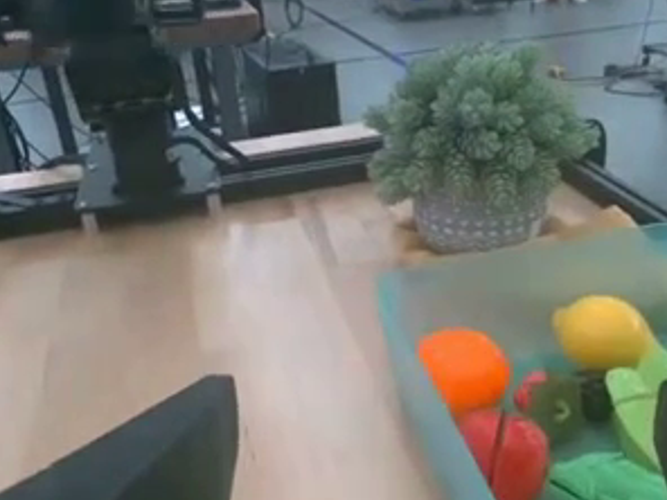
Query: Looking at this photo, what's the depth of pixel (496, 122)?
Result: roughly 455 millimetres
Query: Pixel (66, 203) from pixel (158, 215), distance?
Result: roughly 80 millimetres
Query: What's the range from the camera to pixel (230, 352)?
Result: roughly 459 millimetres
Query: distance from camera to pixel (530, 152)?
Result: roughly 449 millimetres
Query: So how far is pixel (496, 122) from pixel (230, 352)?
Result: roughly 219 millimetres
